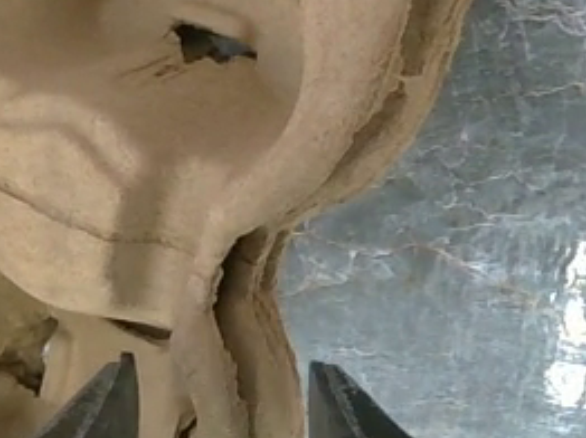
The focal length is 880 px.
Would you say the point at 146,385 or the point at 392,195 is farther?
the point at 392,195

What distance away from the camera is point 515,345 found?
23.7cm

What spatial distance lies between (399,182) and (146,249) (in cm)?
9.3

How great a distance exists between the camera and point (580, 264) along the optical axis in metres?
0.22

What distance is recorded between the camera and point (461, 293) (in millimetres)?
234

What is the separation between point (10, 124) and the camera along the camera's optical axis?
6.15 inches

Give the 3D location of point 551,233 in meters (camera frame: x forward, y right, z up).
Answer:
(0.222, 0.064, -0.004)

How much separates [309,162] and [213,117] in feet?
0.11

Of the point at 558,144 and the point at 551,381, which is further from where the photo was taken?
the point at 551,381

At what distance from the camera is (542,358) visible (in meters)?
0.24

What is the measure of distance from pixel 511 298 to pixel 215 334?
0.11 metres

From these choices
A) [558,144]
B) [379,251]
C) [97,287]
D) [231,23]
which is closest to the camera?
[97,287]

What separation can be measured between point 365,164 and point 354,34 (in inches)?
0.98

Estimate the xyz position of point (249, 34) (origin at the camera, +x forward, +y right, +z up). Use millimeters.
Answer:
(173, -9, 36)

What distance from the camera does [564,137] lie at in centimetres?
21.2

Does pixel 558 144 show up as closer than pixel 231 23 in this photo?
No

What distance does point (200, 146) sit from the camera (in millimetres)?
152

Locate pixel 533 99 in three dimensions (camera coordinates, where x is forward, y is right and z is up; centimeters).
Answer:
(21.0, 5.6, 2.8)

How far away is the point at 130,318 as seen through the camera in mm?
157

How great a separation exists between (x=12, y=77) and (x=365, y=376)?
0.445 ft

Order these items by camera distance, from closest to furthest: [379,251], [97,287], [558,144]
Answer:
[97,287] < [558,144] < [379,251]

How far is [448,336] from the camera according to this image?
24.1 cm

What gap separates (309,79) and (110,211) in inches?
1.63
